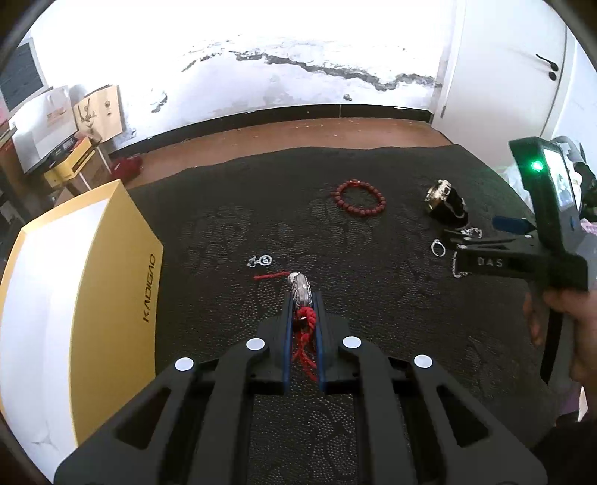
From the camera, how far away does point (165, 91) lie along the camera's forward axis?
0.99 m

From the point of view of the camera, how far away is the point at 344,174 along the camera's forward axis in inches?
12.61

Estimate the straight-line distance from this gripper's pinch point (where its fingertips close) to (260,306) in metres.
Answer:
0.09

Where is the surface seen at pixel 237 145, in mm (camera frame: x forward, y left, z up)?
(1210, 357, 557)

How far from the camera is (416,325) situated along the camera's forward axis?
0.19 metres

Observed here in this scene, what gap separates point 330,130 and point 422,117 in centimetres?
88.7

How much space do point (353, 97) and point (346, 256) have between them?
150.4 centimetres

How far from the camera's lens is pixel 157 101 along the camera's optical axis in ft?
3.33

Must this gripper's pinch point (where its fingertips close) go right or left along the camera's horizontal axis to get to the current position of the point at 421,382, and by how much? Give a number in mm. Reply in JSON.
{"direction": "right", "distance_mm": 39}

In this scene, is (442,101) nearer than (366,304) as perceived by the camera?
No

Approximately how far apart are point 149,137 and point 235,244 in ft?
4.91

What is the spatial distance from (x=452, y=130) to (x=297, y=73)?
118.2 cm

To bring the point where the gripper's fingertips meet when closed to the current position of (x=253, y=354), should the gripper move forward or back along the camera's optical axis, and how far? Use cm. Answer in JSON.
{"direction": "back", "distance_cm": 5.8}

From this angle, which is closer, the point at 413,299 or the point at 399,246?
the point at 413,299

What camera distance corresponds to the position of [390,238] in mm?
252

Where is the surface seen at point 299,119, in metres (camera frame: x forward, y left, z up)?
(1.383, -0.001, 0.818)

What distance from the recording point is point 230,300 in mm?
210

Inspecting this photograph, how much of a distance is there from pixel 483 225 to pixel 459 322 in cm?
17.7

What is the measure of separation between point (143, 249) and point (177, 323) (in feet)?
0.27

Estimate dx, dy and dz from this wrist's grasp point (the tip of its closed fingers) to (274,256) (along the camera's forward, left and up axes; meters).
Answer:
(0.109, 0.025, 0.020)

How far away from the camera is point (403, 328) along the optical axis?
190 millimetres

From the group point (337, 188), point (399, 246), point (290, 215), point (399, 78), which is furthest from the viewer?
point (399, 78)

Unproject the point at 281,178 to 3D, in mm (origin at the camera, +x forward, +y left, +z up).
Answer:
(316, 25, 91)

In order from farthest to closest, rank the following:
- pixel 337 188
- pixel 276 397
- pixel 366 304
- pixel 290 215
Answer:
pixel 337 188 > pixel 290 215 > pixel 366 304 > pixel 276 397

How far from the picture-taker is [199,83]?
1.02m

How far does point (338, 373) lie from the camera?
0.07 meters
